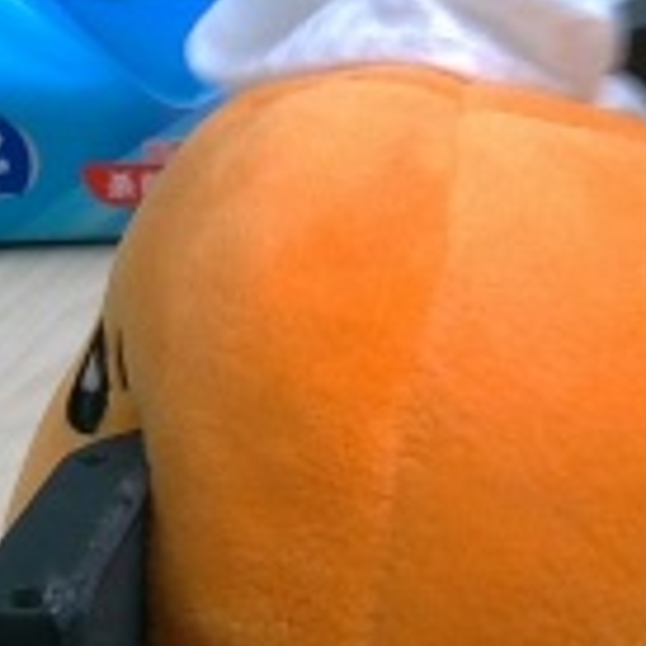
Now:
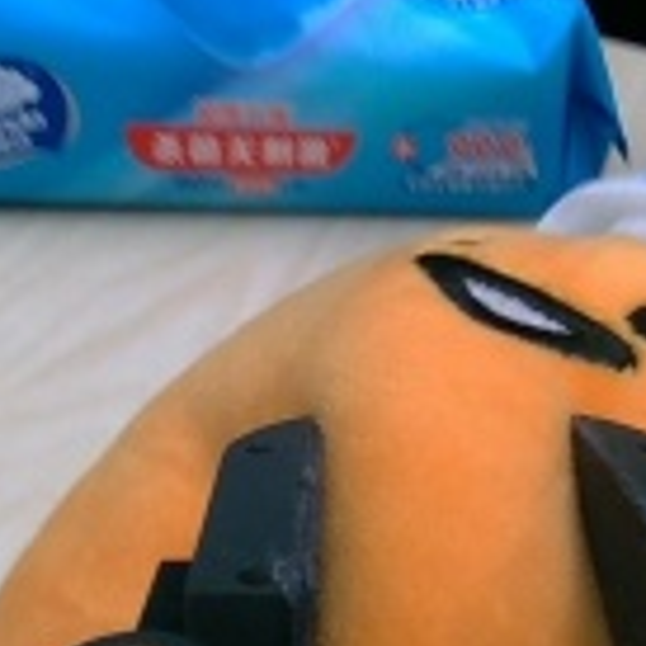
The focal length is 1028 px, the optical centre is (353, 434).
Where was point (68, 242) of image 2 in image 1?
[34, 275]
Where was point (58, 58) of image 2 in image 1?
[18, 110]
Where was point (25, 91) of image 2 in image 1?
out of view
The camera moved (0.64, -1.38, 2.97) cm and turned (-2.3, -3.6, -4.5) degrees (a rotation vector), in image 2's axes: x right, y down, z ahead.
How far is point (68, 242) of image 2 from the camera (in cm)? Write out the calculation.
Match in image 1: (34, 275)
Lens distortion: small
With the camera's turn undone = (34, 275) rotated by (2.3, 3.6, 4.5) degrees = (116, 214)
Disparity in x = 116 - 68 = 48 px
Pixels from centre = 116 - 353 = -237 px
Depth = (focal length * move right - pixels from centre * move ahead) / disparity = (1028 * 0.64 - (-237) * 2.97) / 48 = (657.92 - (-703.89)) / 48 = 1361.81 / 48 = 28.4 cm
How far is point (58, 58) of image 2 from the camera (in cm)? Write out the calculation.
Match in image 1: (18, 110)
Lens distortion: small
With the camera's turn undone = (18, 110) rotated by (2.3, 3.6, 4.5) degrees = (112, 47)
Disparity in x = 112 - 58 = 54 px
Pixels from centre = 112 - 353 = -241 px
Depth = (focal length * move right - pixels from centre * move ahead) / disparity = (1028 * 0.64 - (-241) * 2.97) / 54 = (657.92 - (-715.77)) / 54 = 1373.69 / 54 = 25.4 cm
